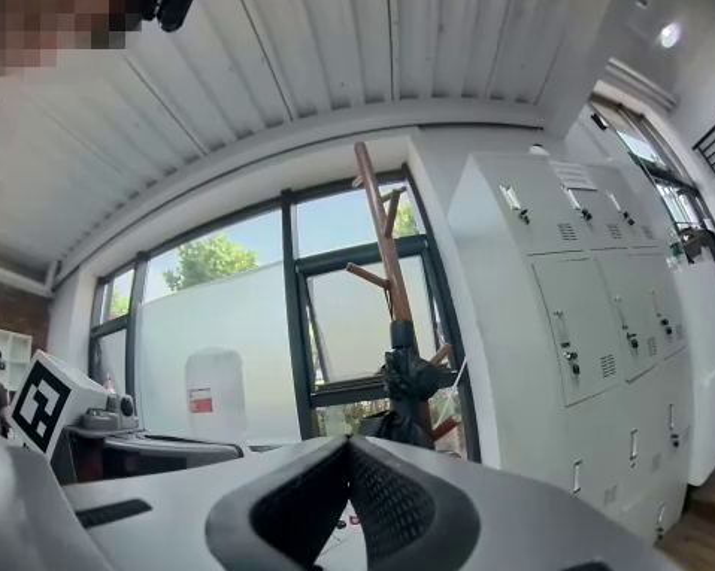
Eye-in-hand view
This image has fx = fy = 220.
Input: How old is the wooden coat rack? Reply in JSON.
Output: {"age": null, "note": "can't tell from the photo"}
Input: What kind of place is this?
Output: An indoor room, possibly an office
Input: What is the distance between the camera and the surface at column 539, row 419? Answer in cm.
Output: 49.6
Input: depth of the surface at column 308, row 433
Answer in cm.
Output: 105.1
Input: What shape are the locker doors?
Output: The locker doors are rectangular.
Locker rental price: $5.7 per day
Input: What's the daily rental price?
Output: $5.7 per day
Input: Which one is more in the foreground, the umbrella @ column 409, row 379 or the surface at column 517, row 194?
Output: umbrella @ column 409, row 379
